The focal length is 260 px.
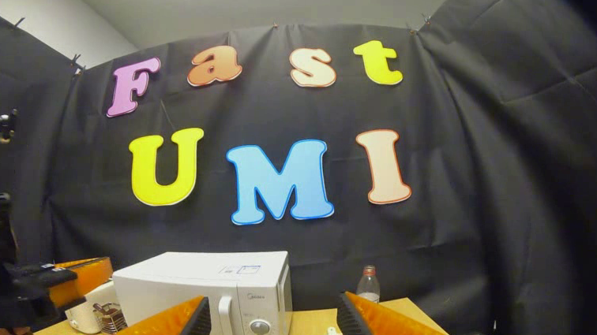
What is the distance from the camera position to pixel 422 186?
83.2 centimetres

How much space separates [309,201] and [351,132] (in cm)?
31.6

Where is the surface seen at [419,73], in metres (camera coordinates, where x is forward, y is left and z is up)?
(0.918, -0.520, 0.461)

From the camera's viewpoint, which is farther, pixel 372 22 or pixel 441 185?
pixel 372 22

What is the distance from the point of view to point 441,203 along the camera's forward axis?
79.9 centimetres

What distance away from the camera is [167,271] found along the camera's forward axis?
1.602 feet

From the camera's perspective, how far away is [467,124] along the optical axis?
0.776 m

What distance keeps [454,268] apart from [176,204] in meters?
1.053

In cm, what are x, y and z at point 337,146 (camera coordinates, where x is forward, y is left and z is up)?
(87.5, -13.8, 8.6)

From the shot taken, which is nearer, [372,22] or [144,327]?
[144,327]

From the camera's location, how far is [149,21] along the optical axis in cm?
162.4

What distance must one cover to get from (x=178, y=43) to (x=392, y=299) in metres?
1.513

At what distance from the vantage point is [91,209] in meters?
0.765

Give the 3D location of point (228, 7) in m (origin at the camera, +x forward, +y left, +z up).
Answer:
(1.707, 0.534, 1.600)

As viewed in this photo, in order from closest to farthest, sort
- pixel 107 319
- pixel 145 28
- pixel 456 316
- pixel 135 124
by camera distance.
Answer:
pixel 107 319 → pixel 456 316 → pixel 135 124 → pixel 145 28

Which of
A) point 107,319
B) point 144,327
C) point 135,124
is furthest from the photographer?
point 135,124

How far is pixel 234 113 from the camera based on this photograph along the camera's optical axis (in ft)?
2.913

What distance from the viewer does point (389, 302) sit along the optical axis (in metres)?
0.723

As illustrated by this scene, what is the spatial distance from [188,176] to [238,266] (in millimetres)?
428

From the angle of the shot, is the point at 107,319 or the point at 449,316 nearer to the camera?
the point at 107,319

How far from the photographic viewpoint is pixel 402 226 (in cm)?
80.6

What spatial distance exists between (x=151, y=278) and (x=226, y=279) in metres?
0.180

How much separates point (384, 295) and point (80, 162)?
4.523ft
